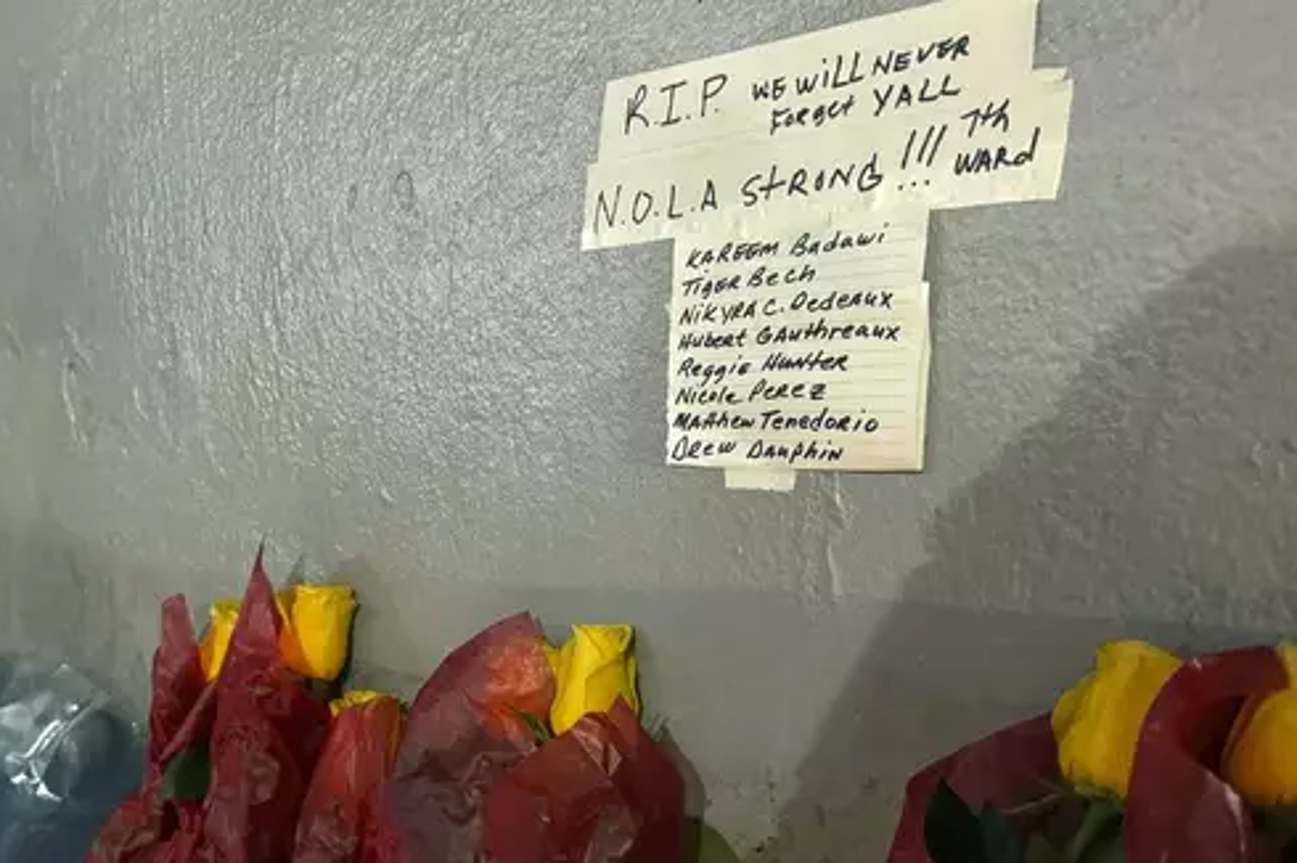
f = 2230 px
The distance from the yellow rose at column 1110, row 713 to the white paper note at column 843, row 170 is 11.0 inches.
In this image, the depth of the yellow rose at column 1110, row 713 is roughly 33.4 inches.
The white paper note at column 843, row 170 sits 39.0 inches from the camera.
